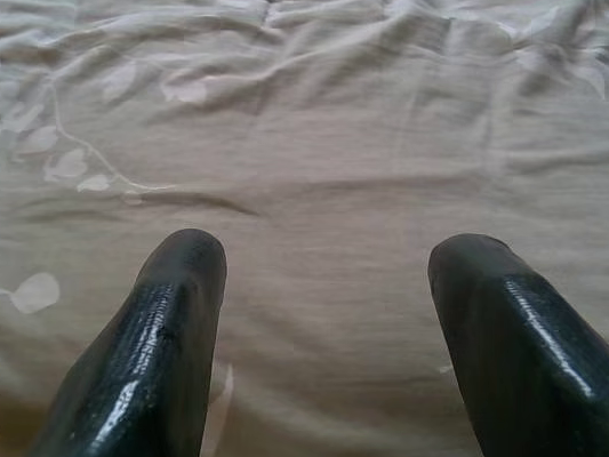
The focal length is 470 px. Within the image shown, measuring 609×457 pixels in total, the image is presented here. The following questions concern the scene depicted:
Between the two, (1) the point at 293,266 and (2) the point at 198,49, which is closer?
(1) the point at 293,266

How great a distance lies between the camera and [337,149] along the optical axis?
0.274 meters

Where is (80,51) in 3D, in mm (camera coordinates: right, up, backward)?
(-148, 117, -298)

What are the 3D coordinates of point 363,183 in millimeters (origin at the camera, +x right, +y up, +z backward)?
(33, 26, -262)

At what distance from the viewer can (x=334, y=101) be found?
295 millimetres

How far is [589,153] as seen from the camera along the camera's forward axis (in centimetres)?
29.1

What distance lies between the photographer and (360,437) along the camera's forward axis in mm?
209

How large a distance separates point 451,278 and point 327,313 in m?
0.134

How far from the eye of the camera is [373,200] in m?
0.257

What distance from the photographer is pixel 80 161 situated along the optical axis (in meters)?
0.253

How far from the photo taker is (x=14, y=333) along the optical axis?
0.204 metres

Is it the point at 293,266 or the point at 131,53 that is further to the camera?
the point at 131,53

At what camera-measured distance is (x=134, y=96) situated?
0.924ft

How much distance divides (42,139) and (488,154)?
26.3 cm

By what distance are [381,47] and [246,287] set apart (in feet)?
0.672

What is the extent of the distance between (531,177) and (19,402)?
293mm

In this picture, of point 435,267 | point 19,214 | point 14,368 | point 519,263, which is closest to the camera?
point 519,263

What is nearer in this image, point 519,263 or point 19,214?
point 519,263

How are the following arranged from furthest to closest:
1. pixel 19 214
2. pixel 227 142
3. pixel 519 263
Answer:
1. pixel 227 142
2. pixel 19 214
3. pixel 519 263

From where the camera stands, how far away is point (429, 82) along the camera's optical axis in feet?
1.023

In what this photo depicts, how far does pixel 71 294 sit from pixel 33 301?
17 mm

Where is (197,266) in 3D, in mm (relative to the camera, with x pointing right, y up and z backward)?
(-19, -7, -83)

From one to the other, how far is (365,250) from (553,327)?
0.579 ft
